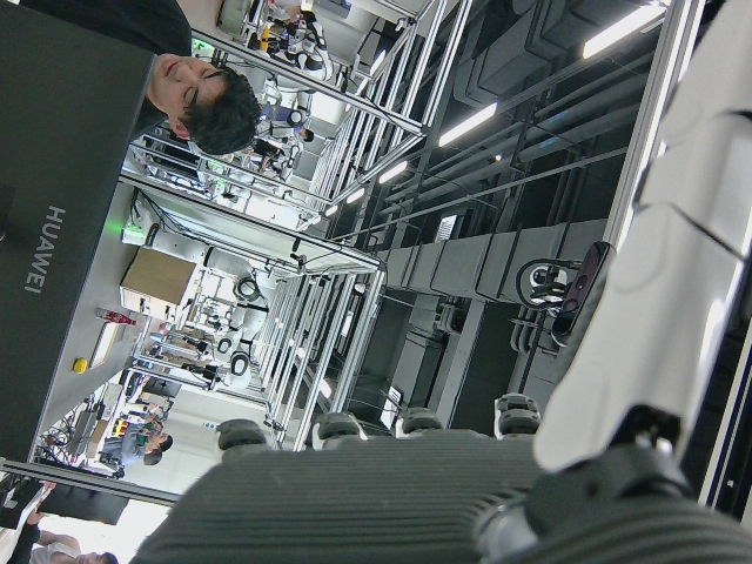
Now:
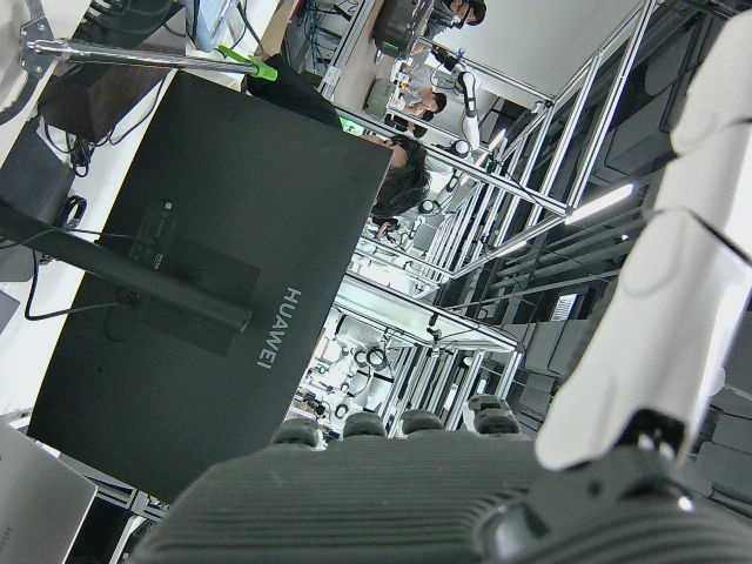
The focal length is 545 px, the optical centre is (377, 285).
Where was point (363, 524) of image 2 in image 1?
on the gripper
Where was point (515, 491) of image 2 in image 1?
on the gripper
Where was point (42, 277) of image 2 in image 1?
out of view
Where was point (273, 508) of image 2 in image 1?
on the gripper
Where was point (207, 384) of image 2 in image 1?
out of view
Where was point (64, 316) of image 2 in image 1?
out of view
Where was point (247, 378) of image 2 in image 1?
[15, 305]
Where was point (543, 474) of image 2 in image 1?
on the gripper
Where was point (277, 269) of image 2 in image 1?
[35, 187]
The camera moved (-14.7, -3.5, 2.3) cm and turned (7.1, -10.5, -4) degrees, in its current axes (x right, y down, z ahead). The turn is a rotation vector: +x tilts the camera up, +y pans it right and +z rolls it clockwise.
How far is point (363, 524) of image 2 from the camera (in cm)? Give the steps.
Same point in image 1: it moves with the camera, so can't triangulate
Depth ≈ 7.9 cm
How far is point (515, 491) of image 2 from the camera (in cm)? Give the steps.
Same point in image 1: it moves with the camera, so can't triangulate
Depth ≈ 8.3 cm
